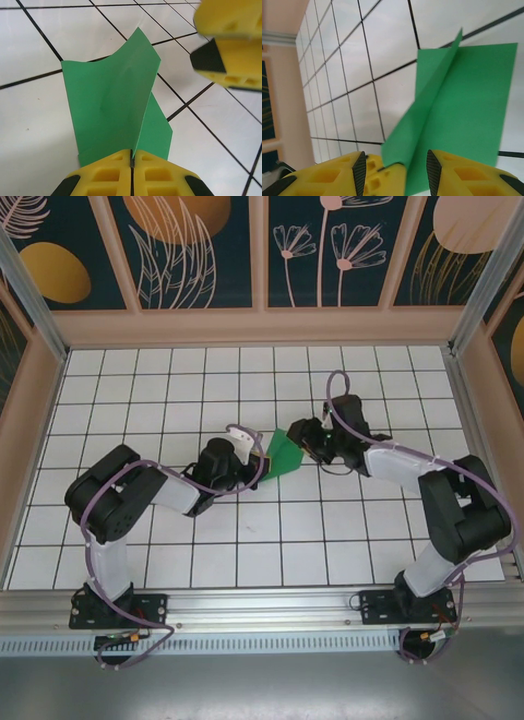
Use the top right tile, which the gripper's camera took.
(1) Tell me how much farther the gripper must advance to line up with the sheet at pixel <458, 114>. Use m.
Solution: Around 0.06 meters.
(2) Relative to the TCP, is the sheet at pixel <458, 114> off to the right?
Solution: Yes.
